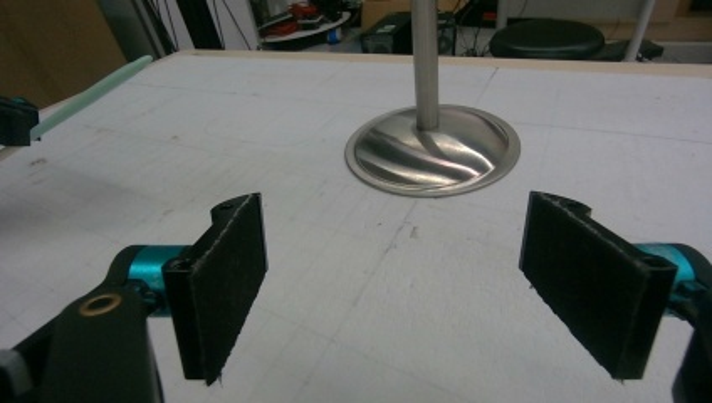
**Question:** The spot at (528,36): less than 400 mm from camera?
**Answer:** Nope.

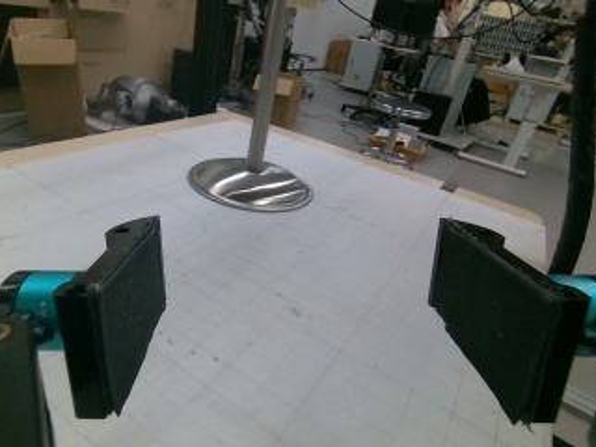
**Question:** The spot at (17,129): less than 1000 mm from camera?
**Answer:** Nope.

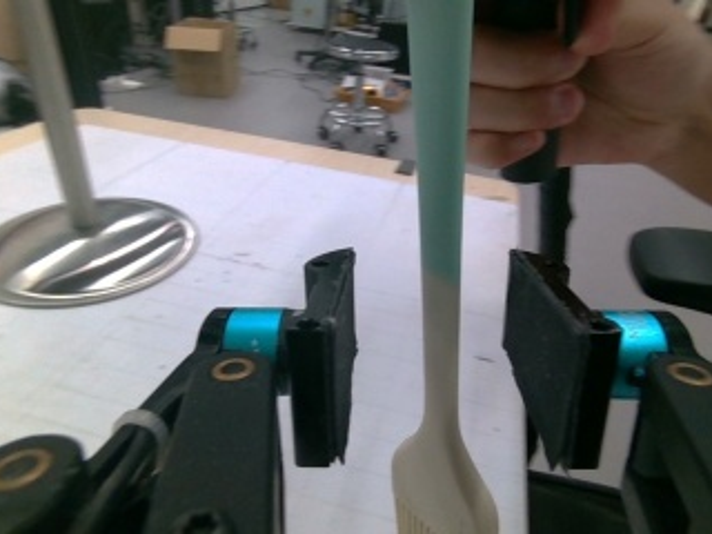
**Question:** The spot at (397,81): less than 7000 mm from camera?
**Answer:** Yep.

